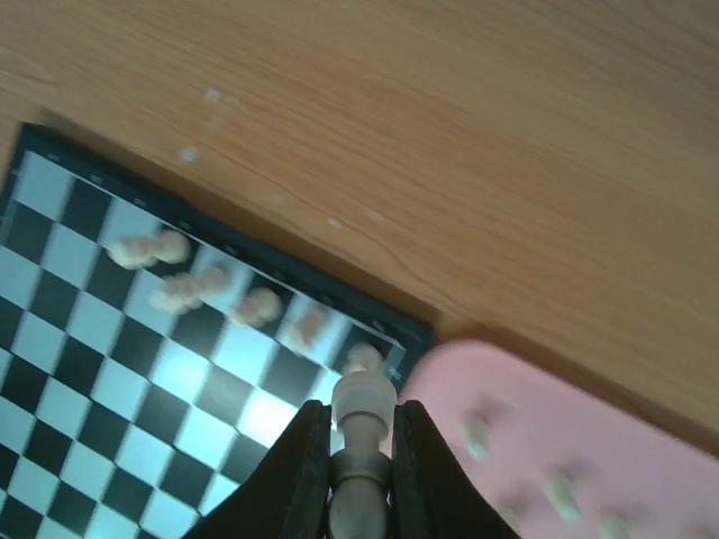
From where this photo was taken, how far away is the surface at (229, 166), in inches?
around 10.4 in
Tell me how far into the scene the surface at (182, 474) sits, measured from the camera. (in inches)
around 10.9 in
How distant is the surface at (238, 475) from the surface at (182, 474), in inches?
around 1.5 in
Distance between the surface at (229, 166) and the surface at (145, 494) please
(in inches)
around 8.5 in
